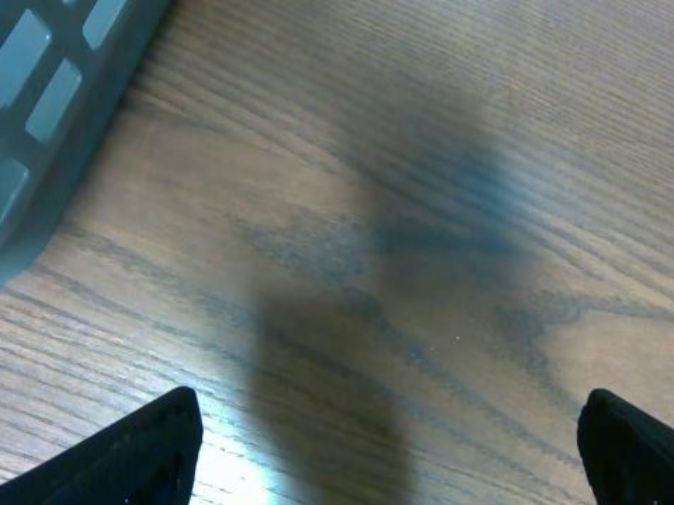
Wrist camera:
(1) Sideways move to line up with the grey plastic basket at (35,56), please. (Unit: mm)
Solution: Left by 101mm.
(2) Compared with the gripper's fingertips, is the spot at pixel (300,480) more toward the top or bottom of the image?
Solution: Bottom.
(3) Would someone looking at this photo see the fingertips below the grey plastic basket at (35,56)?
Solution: Yes.
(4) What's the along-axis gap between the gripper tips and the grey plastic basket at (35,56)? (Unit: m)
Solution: 0.072m.
